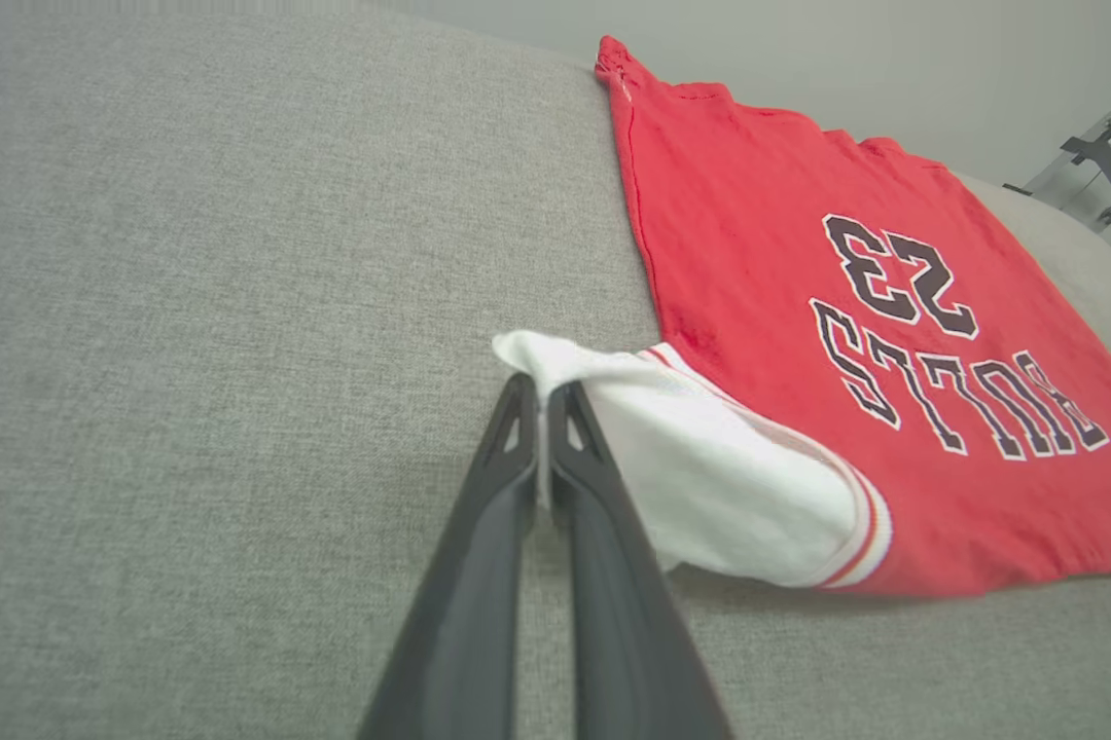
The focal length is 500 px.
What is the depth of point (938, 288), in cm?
29.1
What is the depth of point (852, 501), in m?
0.121
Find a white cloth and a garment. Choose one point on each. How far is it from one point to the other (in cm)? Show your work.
White cloth: at (759, 510), depth ≈ 11.5 cm
Garment: at (865, 311), depth ≈ 25.5 cm
Difference in the image plane ≈ 13.4 cm
Depth difference = 25.5 - 11.5 = 14.0 cm
Total distance = √(difference in the image plane² + depth difference²) = √(13.4² + 14.0²) = 19.4 cm
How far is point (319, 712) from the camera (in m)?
0.124
